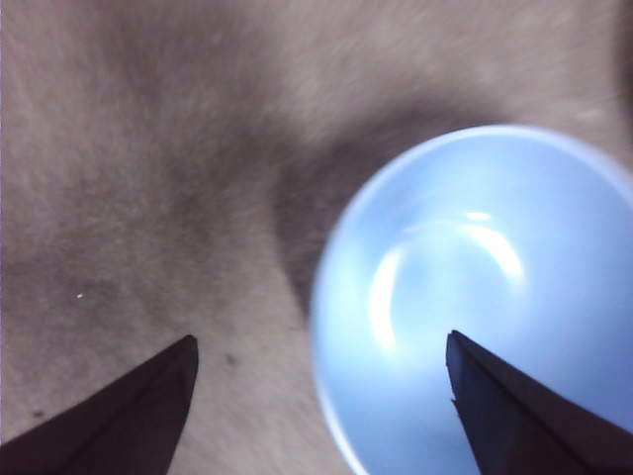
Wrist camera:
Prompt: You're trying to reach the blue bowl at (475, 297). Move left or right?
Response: right

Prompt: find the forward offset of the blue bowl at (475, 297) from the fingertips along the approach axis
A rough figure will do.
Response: ~61 mm

